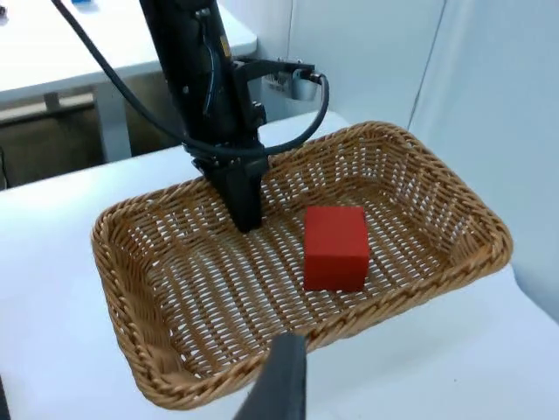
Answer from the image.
Question: Estimate how far pixel (x=443, y=288) lies from pixel (x=349, y=281) in the physical scene.
A: 13 centimetres
B: 8 centimetres
Answer: B

Question: Estimate how far pixel (x=555, y=339) lies from pixel (x=120, y=113) in the physical scene.
A: 313 centimetres
B: 179 centimetres
C: 549 centimetres
D: 102 centimetres
Answer: D

Question: Estimate how far pixel (x=421, y=179) lies from pixel (x=214, y=109) in the physical scene.
A: 11 centimetres
B: 20 centimetres
C: 6 centimetres
Answer: B

Question: Depth comparison between pixel (x=120, y=113) and pixel (x=443, y=288): which is farther?
A: pixel (x=443, y=288)
B: pixel (x=120, y=113)
Answer: B

Question: Next: pixel (x=555, y=339) or pixel (x=349, y=281), which is closer to the camera?
A: pixel (x=555, y=339)
B: pixel (x=349, y=281)
Answer: B

Question: Depth to pixel (x=214, y=109), please.
A: 42 centimetres
B: 15 centimetres
C: 25 centimetres
Answer: A

Question: how far away is pixel (x=252, y=40) from the camera in this shot
A: 378 centimetres
B: 125 centimetres
C: 217 centimetres
D: 72 centimetres
Answer: B

Question: What's the camera depth reading for pixel (x=421, y=179)?
A: 23 centimetres
B: 5 centimetres
C: 48 centimetres
D: 11 centimetres
Answer: C

